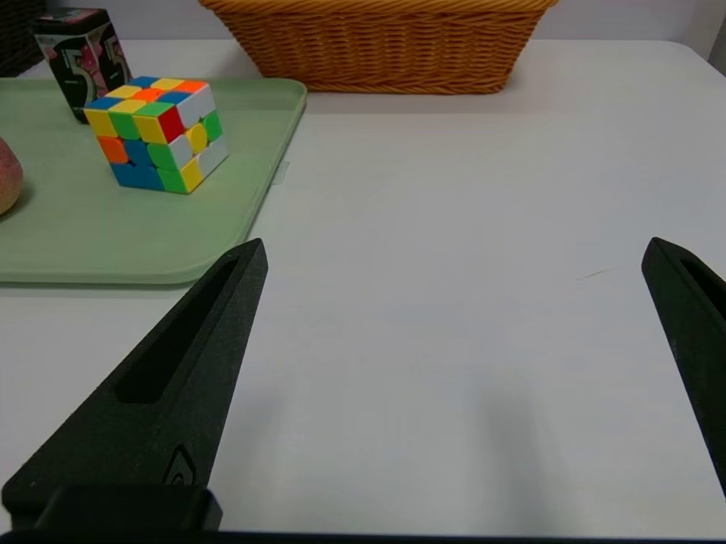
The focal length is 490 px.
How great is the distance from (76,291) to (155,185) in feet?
0.312

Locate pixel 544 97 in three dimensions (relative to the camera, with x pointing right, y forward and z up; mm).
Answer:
(161, 420, 155)

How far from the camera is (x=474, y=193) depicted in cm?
31.7

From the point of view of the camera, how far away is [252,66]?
52.2 cm

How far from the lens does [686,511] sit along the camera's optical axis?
163 mm

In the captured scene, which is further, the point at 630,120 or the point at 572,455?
the point at 630,120

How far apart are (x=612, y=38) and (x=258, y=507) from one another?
595 millimetres

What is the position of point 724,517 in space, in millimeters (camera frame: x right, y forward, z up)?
(127, 159, -87)

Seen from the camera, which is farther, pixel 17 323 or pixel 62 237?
pixel 62 237

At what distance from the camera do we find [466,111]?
1.344 feet

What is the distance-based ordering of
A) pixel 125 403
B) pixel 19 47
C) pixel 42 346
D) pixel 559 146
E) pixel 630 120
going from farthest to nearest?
pixel 19 47, pixel 630 120, pixel 559 146, pixel 42 346, pixel 125 403

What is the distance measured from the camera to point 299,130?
0.394 m

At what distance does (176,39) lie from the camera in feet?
1.986

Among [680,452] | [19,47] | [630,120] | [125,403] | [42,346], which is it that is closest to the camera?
[125,403]

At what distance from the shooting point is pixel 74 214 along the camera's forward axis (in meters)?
0.322

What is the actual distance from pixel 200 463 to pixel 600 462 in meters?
0.157

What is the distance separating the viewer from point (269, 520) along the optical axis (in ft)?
0.579

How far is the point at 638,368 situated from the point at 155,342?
0.202 meters

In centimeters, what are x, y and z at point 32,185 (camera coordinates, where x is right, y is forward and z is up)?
(-22.0, 35.0, 5.8)

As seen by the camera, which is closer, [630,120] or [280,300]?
[280,300]

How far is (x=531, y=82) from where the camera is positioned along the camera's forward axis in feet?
1.464

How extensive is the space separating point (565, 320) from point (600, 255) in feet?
0.192
